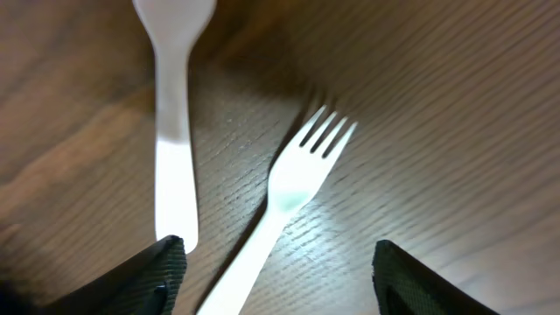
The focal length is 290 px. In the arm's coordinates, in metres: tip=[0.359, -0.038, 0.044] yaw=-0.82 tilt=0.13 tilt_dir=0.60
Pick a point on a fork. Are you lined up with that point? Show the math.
Fork: pixel (302, 166)
Where the gripper would land: (275, 192)
Offset right in the image ≈ 0.014 m
Offset up in the image ≈ 0.015 m
Image right, in the arm's axes = (cos(yaw), sin(yaw)) = (cos(-0.82), sin(-0.82)) = (0.682, -0.731)
Image up, in the arm's axes = (-sin(yaw), cos(yaw)) = (0.731, 0.682)
Move = offset right × image right + offset up × image up = 0.014 × (0.682, -0.731) + 0.015 × (0.731, 0.682) = (0.021, 0.000) m
New position = tip + move = (0.359, -0.038) + (0.021, 0.000) = (0.380, -0.038) m
Distance to move = √(0.021² + 0.000²) = 0.021 m
Lined up (within 0.02 m)? 0.021 ≥ 0.02, so no
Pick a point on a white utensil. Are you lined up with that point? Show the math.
White utensil: pixel (176, 18)
Where the gripper would land: (275, 192)
Offset right in the image ≈ -0.042 m
Offset up in the image ≈ 0.082 m
Image right, in the arm's axes = (cos(yaw), sin(yaw)) = (cos(-0.82), sin(-0.82)) = (0.682, -0.731)
Image up, in the arm's axes = (-sin(yaw), cos(yaw)) = (0.731, 0.682)
Move = offset right × image right + offset up × image up = -0.042 × (0.682, -0.731) + 0.082 × (0.731, 0.682) = (0.031, 0.087) m
New position = tip + move = (0.359, -0.038) + (0.031, 0.087) = (0.390, 0.049) m
Distance to move = √(0.031² + 0.087²) = 0.092 m
Lined up (within 0.02 m)? 0.092 ≥ 0.02, so no
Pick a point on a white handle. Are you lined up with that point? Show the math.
White handle: pixel (224, 301)
Where the gripper would land: (275, 192)
Offset right in the image ≈ -0.031 m
Offset up in the image ≈ -0.075 m
Image right, in the arm's axes = (cos(yaw), sin(yaw)) = (cos(-0.82), sin(-0.82)) = (0.682, -0.731)
Image up, in the arm's axes = (-sin(yaw), cos(yaw)) = (0.731, 0.682)
Move = offset right × image right + offset up × image up = -0.031 × (0.682, -0.731) + (-0.075) × (0.731, 0.682) = (-0.076, -0.028) m
New position = tip + move = (0.359, -0.038) + (-0.076, -0.028) = (0.283, -0.066) m
Distance to move = √((-0.076)² + (-0.028)²) = 0.081 m
Lined up (within 0.02 m)? 0.081 ≥ 0.02, so no
